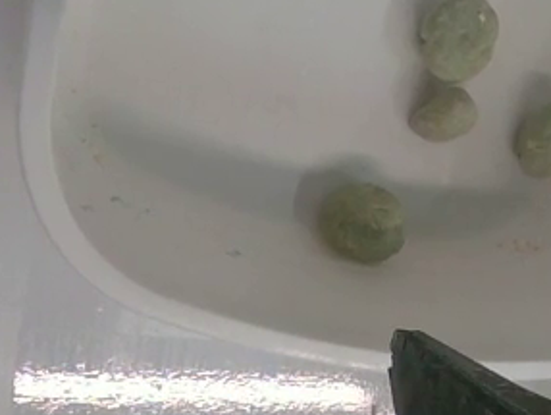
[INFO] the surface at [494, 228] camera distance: 14.0 in.
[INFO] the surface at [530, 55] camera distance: 13.5 in.
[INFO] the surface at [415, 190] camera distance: 13.3 in.
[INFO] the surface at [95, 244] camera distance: 8.1 in.
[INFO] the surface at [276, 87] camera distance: 11.8 in.
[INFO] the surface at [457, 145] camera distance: 13.4 in.
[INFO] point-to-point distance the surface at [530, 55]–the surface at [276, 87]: 4.7 in.
